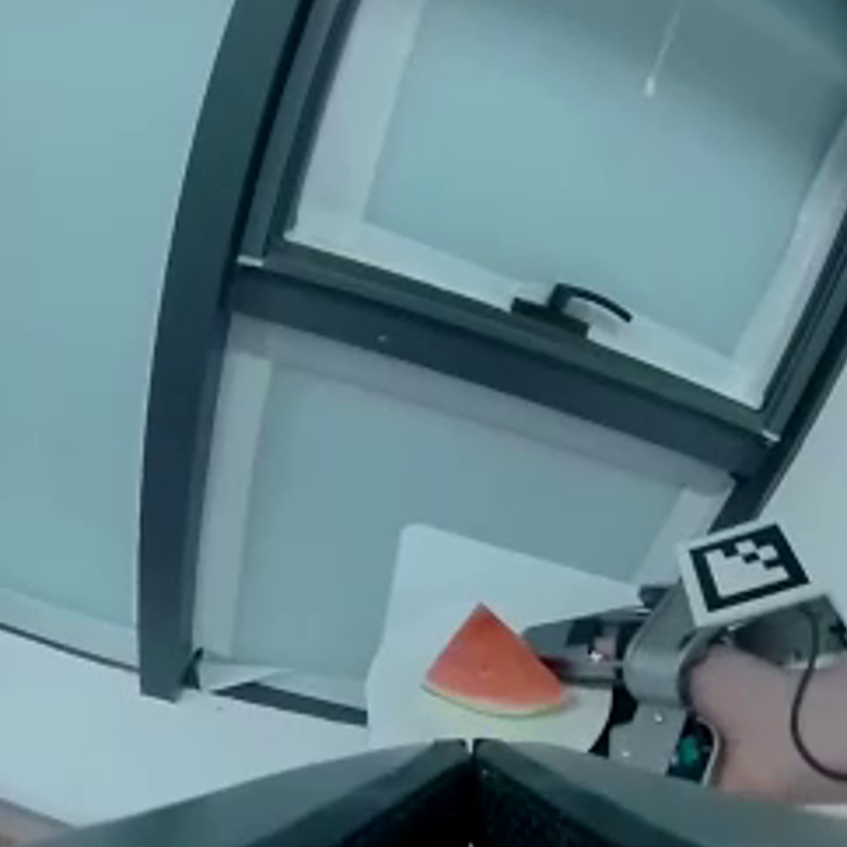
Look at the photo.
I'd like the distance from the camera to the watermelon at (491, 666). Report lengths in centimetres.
about 29.3 centimetres

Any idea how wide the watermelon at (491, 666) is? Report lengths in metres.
about 0.062 metres

